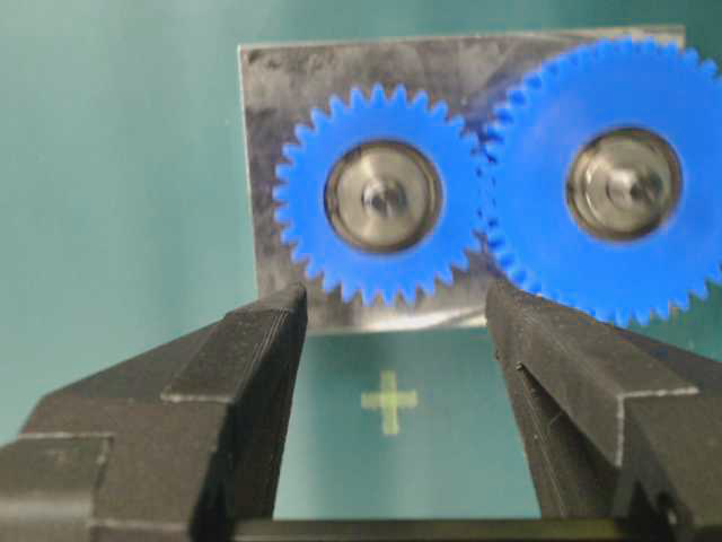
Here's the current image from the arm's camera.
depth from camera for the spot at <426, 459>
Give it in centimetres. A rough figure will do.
30 centimetres
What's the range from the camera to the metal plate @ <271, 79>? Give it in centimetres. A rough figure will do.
25 centimetres
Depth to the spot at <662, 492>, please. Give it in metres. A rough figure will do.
0.08 metres
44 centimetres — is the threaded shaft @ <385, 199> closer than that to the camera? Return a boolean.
True
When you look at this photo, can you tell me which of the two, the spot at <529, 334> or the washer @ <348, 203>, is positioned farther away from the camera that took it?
The washer @ <348, 203>
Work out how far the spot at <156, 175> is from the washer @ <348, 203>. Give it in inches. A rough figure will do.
4 inches
